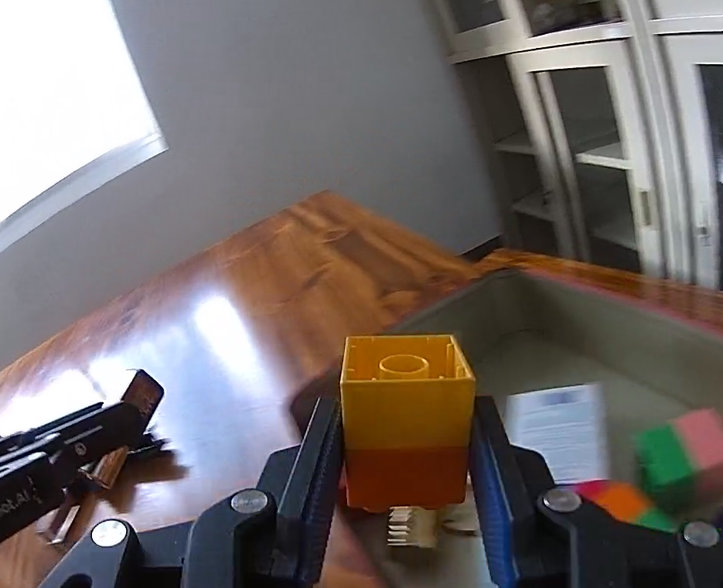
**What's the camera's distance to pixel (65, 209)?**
That's 128.7 cm.

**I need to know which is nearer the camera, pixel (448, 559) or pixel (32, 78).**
Pixel (448, 559), it seems.

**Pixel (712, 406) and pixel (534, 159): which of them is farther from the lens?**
My answer is pixel (534, 159).

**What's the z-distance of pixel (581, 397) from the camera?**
It's 22.3 cm away.

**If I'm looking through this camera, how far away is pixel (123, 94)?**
The depth is 130.0 cm.

